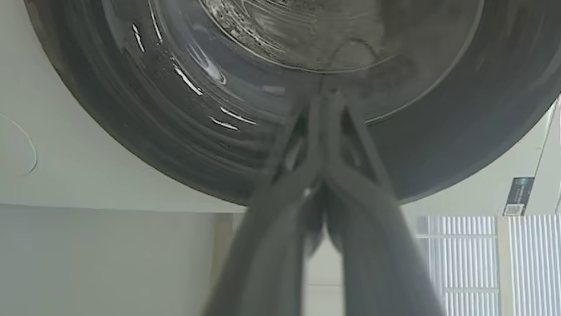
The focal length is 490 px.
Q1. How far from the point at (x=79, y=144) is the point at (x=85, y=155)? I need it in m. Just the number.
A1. 0.017

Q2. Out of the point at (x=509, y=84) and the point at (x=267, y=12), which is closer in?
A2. point at (x=509, y=84)

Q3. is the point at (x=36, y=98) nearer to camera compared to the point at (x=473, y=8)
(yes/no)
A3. no

